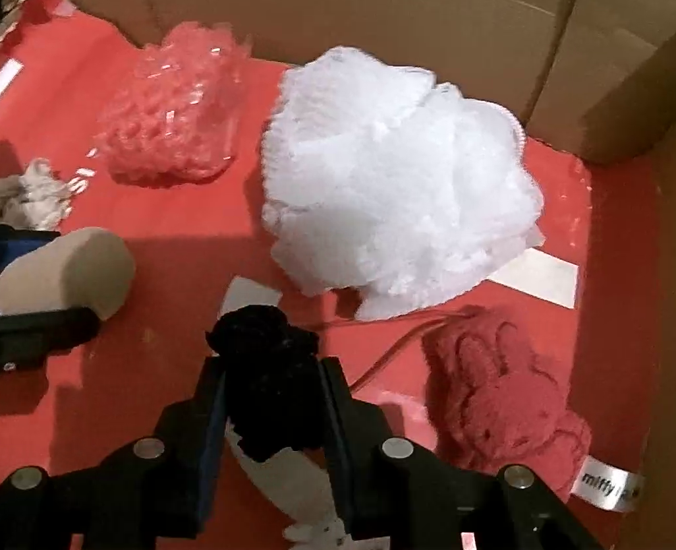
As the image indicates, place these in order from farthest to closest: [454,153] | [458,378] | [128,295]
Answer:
[128,295], [458,378], [454,153]

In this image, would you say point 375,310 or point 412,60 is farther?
point 412,60

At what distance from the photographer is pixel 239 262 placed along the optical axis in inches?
6.05

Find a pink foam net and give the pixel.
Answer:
[173, 117]

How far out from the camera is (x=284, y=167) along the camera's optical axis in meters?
0.11

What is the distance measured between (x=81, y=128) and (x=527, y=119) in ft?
0.77

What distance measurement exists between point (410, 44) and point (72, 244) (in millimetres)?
164

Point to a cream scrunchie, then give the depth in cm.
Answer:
[21, 193], 14.9 cm

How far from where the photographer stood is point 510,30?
13.5 centimetres

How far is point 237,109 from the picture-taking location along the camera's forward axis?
15.5 cm

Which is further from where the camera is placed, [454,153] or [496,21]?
[496,21]

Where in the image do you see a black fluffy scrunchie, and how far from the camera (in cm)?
[267,381], 10.4 cm

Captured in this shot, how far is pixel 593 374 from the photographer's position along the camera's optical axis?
136mm

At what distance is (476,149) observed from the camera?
0.10m

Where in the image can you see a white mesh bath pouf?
[391,183]

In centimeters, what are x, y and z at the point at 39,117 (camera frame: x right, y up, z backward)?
(-16.2, 8.9, -16.8)

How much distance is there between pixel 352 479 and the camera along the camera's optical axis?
7.1 cm

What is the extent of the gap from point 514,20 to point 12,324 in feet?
0.70

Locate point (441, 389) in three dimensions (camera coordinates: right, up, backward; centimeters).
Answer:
(3.8, -4.0, -13.9)

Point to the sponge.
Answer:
(73, 272)

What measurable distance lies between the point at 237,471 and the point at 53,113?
0.21m

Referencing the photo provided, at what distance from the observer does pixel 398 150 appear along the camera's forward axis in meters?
0.10
